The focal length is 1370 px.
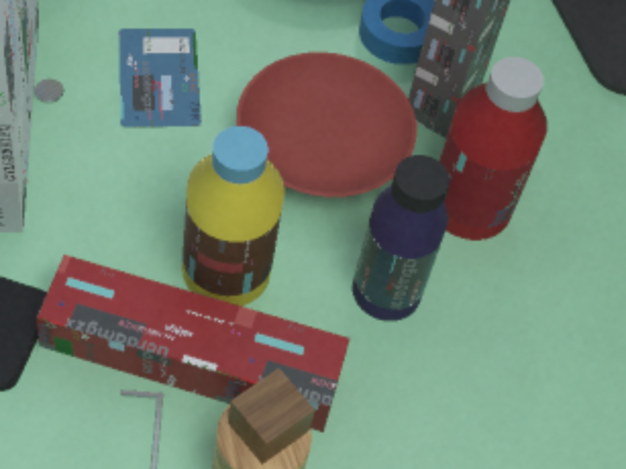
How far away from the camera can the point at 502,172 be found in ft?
2.690

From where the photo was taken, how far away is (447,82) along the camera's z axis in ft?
2.896

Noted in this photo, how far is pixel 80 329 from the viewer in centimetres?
77.6

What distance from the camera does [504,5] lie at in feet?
2.813

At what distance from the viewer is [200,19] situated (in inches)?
37.75

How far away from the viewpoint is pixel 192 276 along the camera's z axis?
82.2 centimetres

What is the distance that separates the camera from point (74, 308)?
2.566 feet

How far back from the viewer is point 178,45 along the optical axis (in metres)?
0.942
